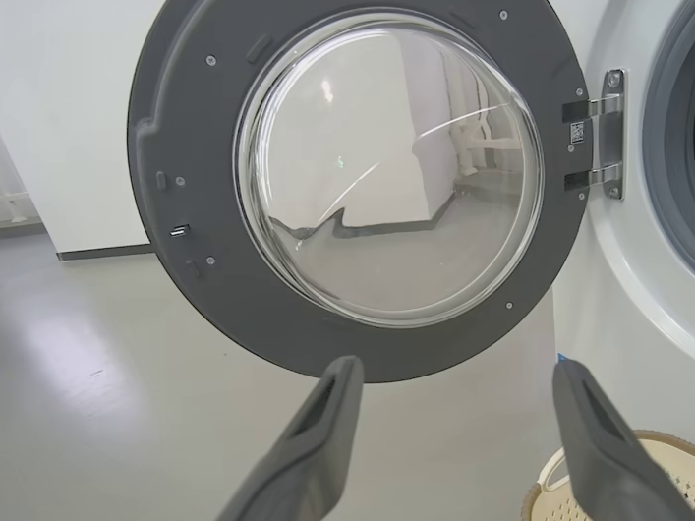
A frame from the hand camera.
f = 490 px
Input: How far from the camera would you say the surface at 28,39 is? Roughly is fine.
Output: About 188 cm.
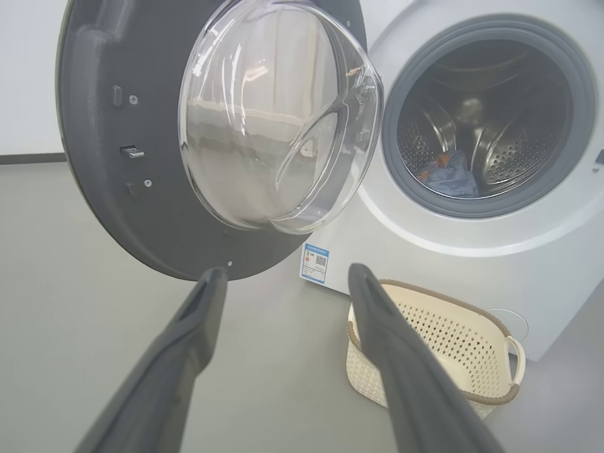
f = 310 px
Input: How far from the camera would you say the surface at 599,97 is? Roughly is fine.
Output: About 41 cm.
